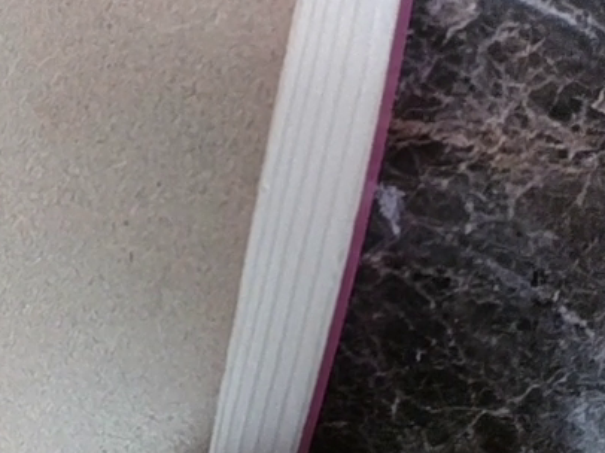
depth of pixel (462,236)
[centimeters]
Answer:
Somewhere near 8.5 cm.
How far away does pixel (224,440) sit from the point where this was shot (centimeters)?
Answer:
I'd estimate 9.2 cm.
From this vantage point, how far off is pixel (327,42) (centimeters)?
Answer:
About 8.5 cm from the camera.
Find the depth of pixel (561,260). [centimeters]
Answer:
The depth is 8.1 cm.
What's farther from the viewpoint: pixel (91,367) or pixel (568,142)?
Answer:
Pixel (91,367) is the more distant one.
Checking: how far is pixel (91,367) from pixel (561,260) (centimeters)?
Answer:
The distance is about 9.5 cm.
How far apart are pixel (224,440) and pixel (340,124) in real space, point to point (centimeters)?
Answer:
Just about 6.3 cm.
